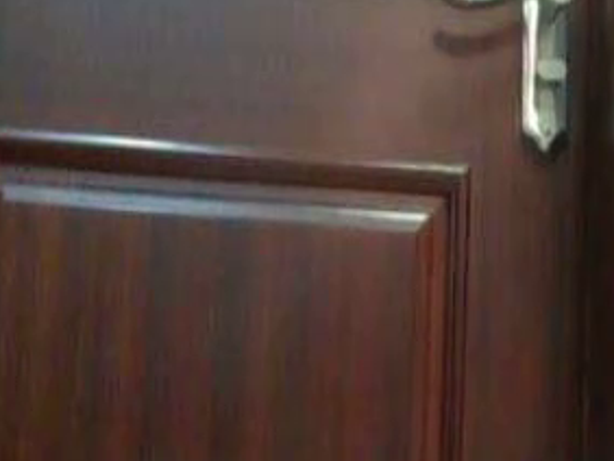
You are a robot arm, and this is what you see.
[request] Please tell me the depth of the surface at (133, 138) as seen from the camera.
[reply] ~63.8 cm.
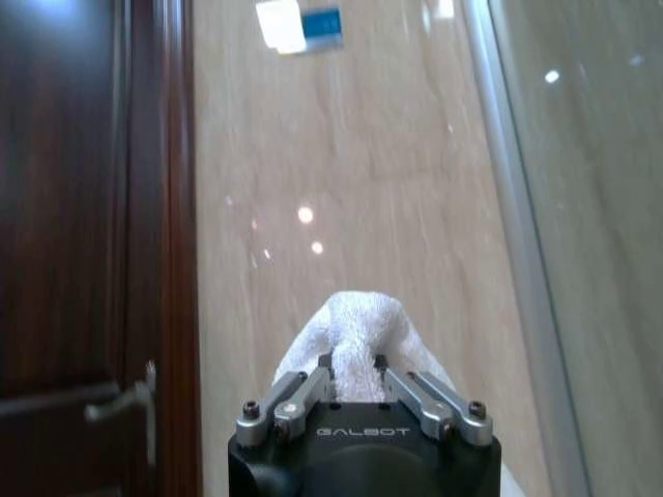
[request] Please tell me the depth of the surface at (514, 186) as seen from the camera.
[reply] ~50.4 cm.
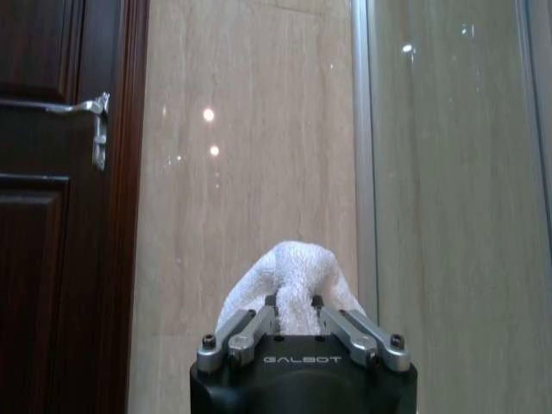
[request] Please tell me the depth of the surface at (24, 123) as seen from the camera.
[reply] ~65.2 cm.
